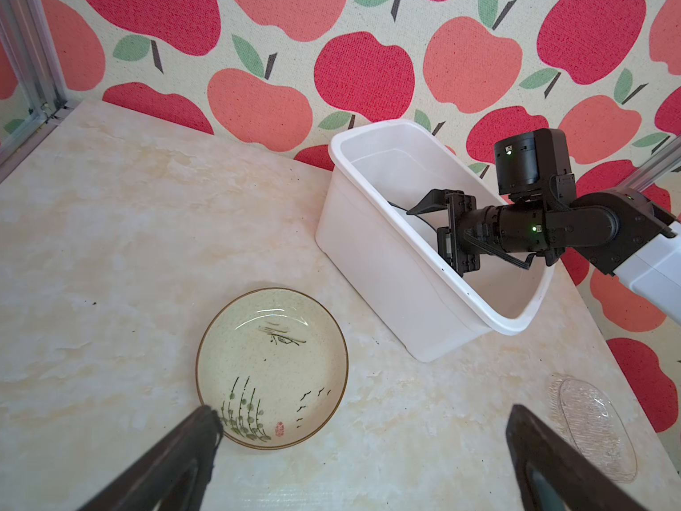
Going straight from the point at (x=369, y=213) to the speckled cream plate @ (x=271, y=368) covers 22 centimetres.
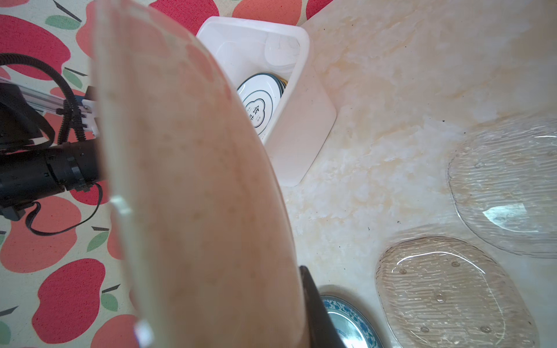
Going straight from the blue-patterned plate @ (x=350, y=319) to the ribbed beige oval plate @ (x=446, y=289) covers 14 centimetres.
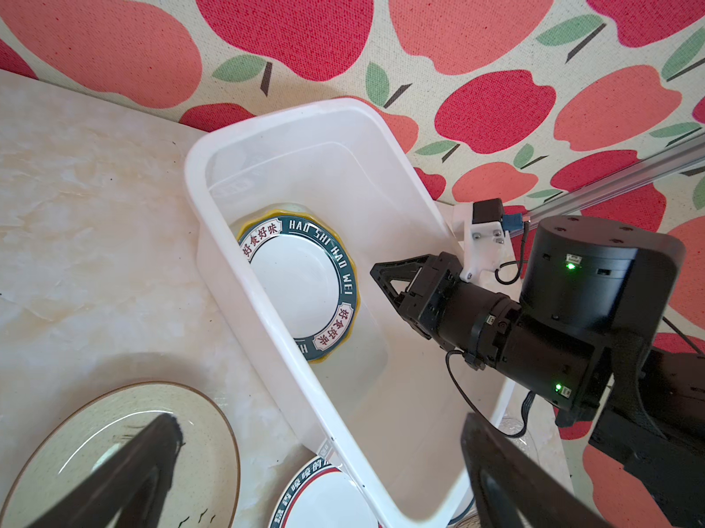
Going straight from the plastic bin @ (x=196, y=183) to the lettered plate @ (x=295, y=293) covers 21 centimetres.
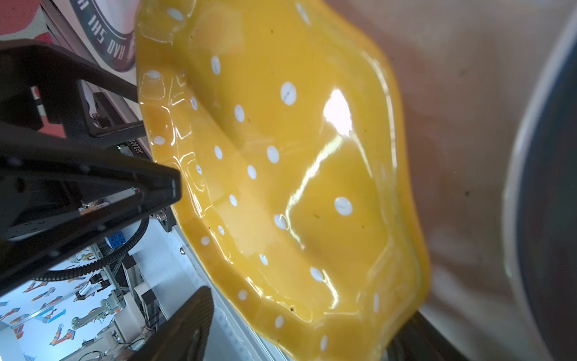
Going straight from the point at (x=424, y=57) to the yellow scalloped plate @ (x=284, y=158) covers 6 centimetres.
